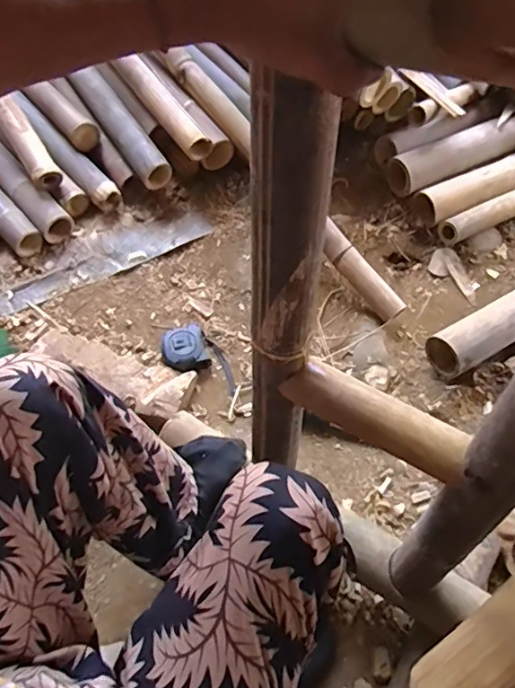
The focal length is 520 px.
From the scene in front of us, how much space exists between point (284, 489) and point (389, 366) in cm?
57.1

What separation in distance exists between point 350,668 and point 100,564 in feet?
1.28

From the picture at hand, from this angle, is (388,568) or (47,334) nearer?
(388,568)

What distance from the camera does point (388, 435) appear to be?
1.616 feet

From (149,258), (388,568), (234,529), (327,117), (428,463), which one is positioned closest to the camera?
(327,117)

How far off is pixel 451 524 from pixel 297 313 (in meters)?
0.27

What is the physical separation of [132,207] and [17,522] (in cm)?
80.5

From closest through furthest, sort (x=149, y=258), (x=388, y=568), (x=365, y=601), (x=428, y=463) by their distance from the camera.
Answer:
(x=428, y=463), (x=388, y=568), (x=365, y=601), (x=149, y=258)

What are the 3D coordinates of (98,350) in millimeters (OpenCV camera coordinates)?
(-287, 12, 935)

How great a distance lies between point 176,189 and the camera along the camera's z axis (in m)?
1.16

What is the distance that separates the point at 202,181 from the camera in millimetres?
1159

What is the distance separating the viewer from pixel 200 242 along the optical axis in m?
1.09

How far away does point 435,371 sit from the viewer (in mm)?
982

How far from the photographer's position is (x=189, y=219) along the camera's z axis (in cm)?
111.9

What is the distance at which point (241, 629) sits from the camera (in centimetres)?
41.2

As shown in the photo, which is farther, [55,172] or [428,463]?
[55,172]

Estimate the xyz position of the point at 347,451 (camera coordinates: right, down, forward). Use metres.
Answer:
(0.154, 0.184, 0.887)

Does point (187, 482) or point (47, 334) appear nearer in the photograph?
point (187, 482)

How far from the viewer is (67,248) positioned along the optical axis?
1051 mm

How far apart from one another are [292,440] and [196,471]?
202mm

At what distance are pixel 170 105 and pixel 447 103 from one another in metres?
0.59

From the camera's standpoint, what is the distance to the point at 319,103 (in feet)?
1.03

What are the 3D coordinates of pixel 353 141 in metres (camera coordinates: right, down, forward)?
(0.228, -0.482, 1.234)
